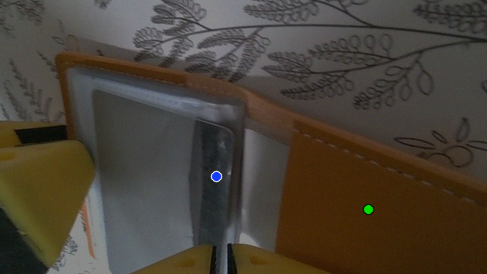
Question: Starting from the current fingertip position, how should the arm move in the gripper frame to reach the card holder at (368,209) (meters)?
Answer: 0.031 meters to the right, 0.027 meters up and 0.013 meters back

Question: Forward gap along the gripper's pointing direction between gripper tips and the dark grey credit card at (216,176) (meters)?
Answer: 0.011 meters

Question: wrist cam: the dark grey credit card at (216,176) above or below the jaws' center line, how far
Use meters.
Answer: 0.020 meters up

